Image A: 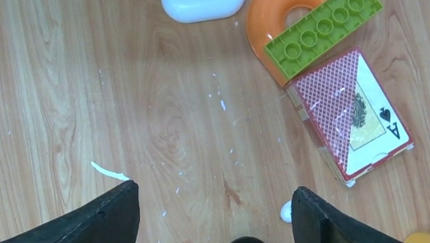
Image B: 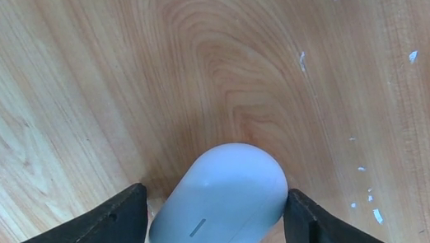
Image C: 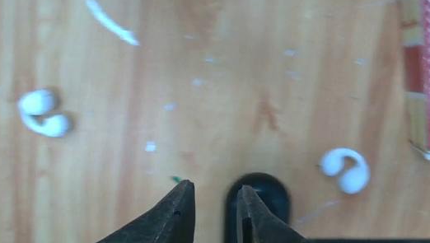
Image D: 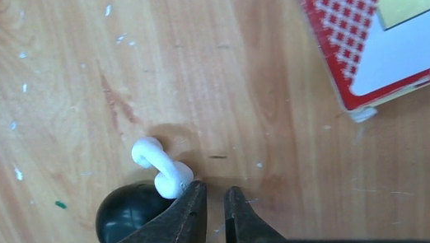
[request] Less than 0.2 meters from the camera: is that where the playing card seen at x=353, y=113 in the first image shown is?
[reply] no
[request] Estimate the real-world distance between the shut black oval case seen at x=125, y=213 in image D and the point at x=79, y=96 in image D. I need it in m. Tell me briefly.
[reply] Roughly 0.053 meters in a straight line.
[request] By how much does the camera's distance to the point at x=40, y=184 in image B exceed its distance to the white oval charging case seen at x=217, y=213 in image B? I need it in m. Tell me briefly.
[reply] Approximately 0.025 meters.
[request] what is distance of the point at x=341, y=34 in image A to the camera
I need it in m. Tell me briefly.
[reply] That's 0.276 meters.
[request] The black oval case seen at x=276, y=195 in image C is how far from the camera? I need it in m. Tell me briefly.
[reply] It's roughly 0.191 meters from the lens.
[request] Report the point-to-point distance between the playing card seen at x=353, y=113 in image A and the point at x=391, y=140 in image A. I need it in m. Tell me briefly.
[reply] It comes to 0.037 meters.
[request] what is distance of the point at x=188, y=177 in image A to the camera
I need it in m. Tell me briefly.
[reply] Somewhere near 0.285 meters.
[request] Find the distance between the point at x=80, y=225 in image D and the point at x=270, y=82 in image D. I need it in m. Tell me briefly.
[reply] Somewhere around 0.120 meters.
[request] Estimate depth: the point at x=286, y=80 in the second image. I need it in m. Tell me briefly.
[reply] 0.130 meters or so.
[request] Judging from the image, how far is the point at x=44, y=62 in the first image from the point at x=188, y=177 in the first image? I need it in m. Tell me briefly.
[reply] That's roughly 0.150 meters.
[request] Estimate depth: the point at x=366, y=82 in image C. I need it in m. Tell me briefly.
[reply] Around 0.202 meters.
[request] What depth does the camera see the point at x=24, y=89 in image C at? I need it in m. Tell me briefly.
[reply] Roughly 0.205 meters from the viewpoint.
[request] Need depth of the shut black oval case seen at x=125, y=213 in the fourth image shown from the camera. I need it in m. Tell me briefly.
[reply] Around 0.140 meters.
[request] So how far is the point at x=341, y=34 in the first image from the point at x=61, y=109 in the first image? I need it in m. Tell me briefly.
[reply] The distance is about 0.230 meters.
